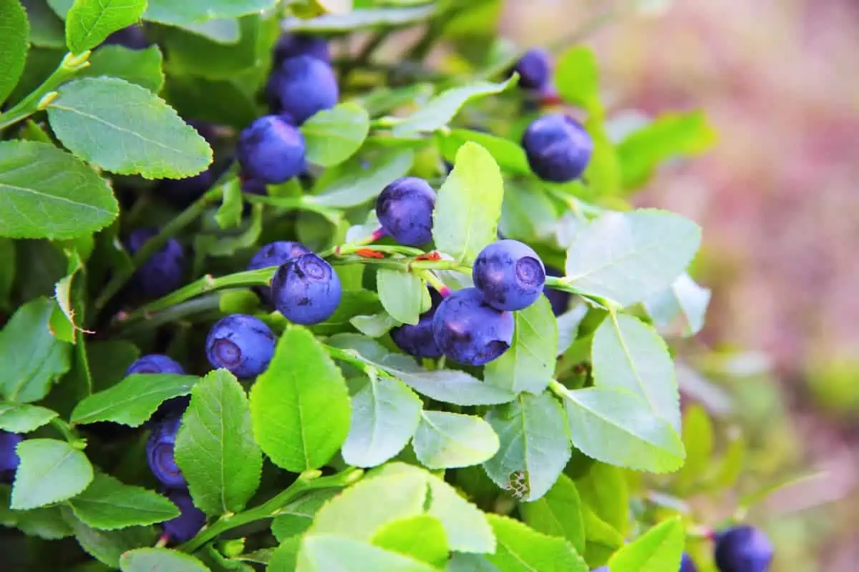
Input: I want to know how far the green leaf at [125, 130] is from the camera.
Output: 13.2 centimeters
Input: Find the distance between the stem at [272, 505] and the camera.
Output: 13.0 centimeters
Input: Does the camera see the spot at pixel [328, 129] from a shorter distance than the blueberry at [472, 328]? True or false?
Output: false
